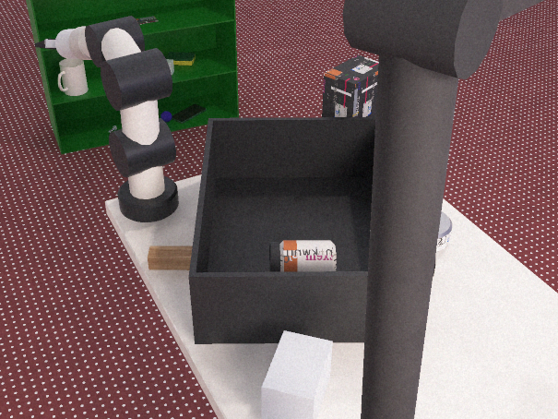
i need the depth for the box at pixel 296,382
Report lengths in mm.
Answer: 834
Who is nearer to the camera, pixel 286,209 or pixel 552,367?
Answer: pixel 552,367
Is pixel 343,186 in excess of 670 mm from the lens? (Y/N)
Answer: Y
